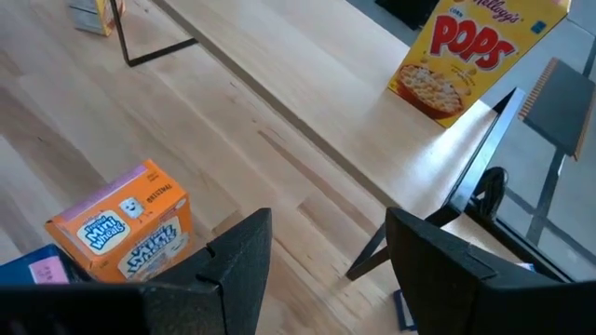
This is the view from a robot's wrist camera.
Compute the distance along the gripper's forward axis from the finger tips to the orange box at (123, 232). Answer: approx. 2.4 inches
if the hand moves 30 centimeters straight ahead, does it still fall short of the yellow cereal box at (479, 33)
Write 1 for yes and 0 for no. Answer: 0
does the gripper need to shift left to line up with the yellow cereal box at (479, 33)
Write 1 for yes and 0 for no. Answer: 0
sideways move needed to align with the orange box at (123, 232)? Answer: left: 4.8 inches
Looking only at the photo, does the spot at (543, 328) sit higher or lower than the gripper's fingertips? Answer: lower
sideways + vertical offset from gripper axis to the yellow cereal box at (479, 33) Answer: right: 4.7 inches, then up: 2.8 inches
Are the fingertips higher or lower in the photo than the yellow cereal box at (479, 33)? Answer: lower
